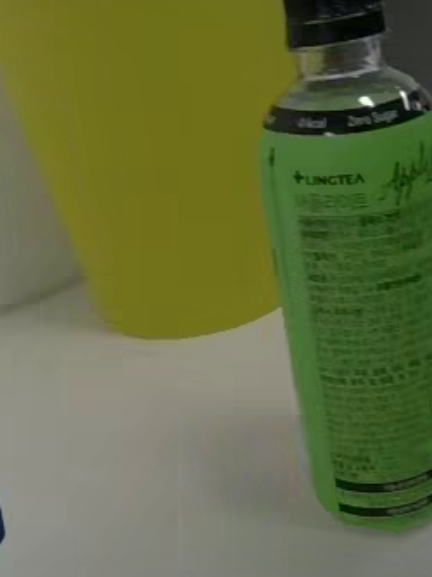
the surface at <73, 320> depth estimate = 50.3cm
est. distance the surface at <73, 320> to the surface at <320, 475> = 28.0cm
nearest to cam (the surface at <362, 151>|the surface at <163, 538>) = the surface at <362, 151>
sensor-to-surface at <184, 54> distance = 35.8cm
